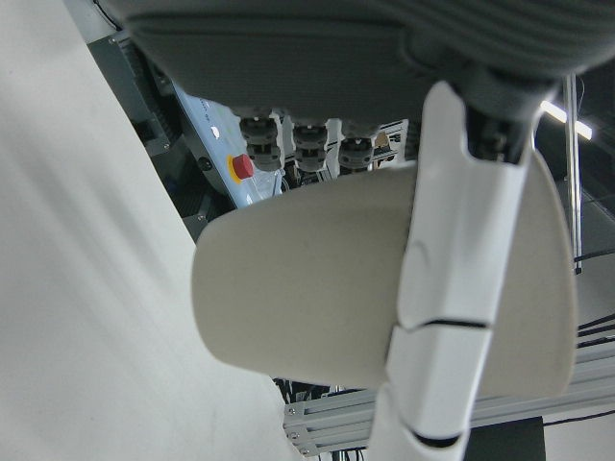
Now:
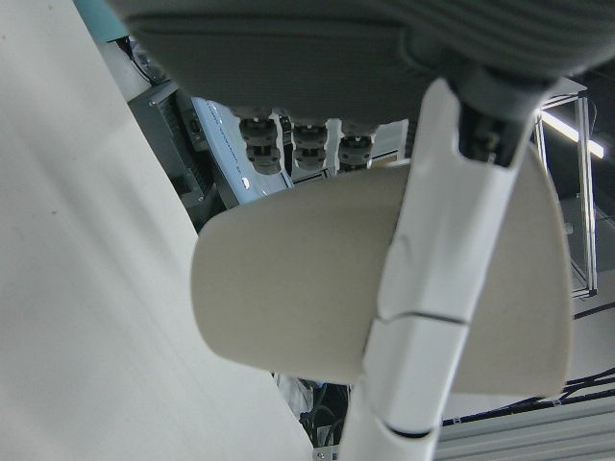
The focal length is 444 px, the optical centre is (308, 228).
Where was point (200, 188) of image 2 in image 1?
[166, 135]
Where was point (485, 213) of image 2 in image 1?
moved
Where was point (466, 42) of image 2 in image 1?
on the gripper
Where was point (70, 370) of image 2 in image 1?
out of view
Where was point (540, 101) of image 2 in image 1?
on the gripper
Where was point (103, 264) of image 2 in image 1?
[43, 185]
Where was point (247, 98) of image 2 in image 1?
on the gripper
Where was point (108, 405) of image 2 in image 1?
[45, 328]
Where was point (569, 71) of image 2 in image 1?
on the gripper
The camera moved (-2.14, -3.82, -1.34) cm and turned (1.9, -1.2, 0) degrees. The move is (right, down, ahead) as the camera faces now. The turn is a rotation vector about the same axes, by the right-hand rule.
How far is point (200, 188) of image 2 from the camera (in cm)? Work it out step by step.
In image 1: (166, 135)
Lens distortion: small
Without the rotation = (166, 135) rotated by (-1.9, 1.2, 0) degrees = (177, 151)
Disparity in y = 151 - 188 = -37 px
Pixels from centre = 151 - 228 = -77 px
Depth = (focal length * move down - pixels from centre * move ahead) / disparity = (444 * (-3.82) - (-77) * (-1.34)) / (-37) = (-1696.08 - 103.18) / (-37) = -1799.26 / (-37) = 48.6 cm
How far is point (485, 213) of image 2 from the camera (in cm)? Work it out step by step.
In image 1: it moved, so can't triangulate
Depth by eye: about 7.6 cm
